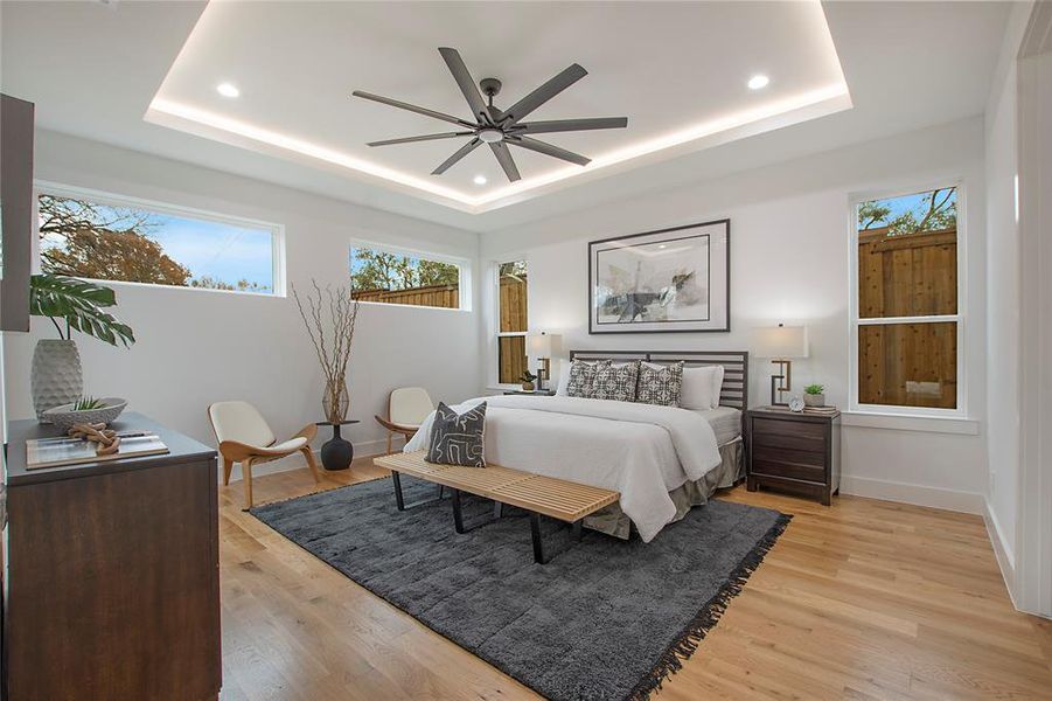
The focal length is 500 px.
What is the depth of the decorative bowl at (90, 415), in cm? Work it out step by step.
Edge pixels: (42, 419), (126, 407)
True size ≈ 29.9 cm
Size in the image = √((126 − 42)² + (419 − 407)²) = 85 px
Depth = focal length × true size ÷ size in the image = 500 × 29.9 ÷ 85 = 175.9 cm
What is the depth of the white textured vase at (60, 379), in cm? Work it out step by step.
Edge pixels: (42, 339), (42, 421)
True size ≈ 31.3 cm
Size in the image = 421 − 339 = 82 px
Depth = focal length × true size ÷ size in the image = 500 × 31.3 ÷ 82 = 190.9 cm
